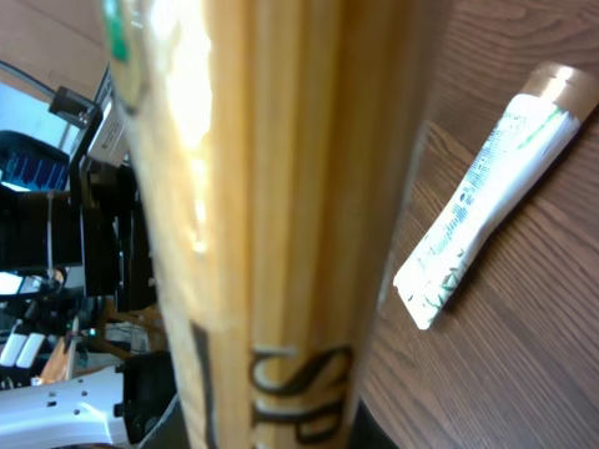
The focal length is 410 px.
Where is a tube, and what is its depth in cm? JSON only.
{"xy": [560, 95], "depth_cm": 27.1}
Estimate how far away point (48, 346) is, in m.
1.76
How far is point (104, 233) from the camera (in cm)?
26.8
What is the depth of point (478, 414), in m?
0.29
